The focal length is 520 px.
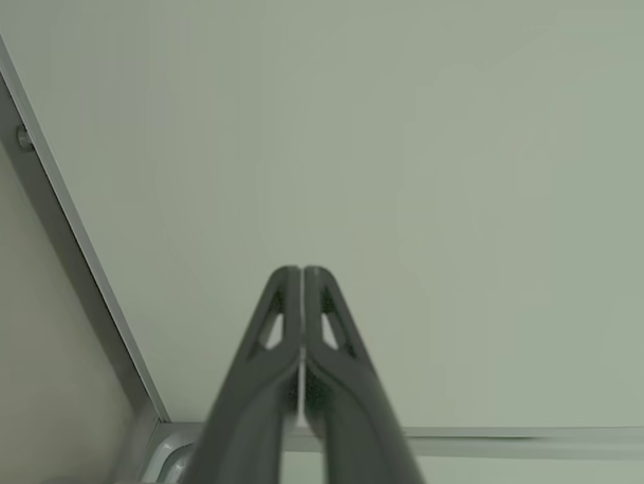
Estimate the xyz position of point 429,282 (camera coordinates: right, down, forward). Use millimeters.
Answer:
(143, 53, 694)

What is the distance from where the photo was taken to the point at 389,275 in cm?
69.4

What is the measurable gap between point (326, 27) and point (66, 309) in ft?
1.854

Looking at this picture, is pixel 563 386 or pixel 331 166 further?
pixel 563 386

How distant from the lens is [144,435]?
3.171 feet

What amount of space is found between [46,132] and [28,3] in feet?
0.494

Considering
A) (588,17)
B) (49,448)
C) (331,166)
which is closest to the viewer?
(588,17)

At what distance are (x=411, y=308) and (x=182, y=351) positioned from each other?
365mm

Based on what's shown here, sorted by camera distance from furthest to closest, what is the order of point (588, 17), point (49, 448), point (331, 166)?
1. point (49, 448)
2. point (331, 166)
3. point (588, 17)

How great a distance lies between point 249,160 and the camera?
2.031 ft

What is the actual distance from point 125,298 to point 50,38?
371 millimetres

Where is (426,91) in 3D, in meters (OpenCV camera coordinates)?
(0.111, -0.159, 0.556)

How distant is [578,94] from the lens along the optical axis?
21.31 inches

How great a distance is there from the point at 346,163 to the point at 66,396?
0.545 m

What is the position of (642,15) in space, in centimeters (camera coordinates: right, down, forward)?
(29.7, -21.0, 49.3)

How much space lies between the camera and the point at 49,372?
719 millimetres

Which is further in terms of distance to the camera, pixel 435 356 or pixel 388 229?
pixel 435 356

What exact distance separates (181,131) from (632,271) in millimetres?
572

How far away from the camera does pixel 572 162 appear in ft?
1.908

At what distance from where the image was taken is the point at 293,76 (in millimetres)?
561

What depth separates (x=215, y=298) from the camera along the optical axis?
742mm

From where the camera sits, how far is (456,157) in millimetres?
594

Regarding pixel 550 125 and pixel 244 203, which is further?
pixel 244 203
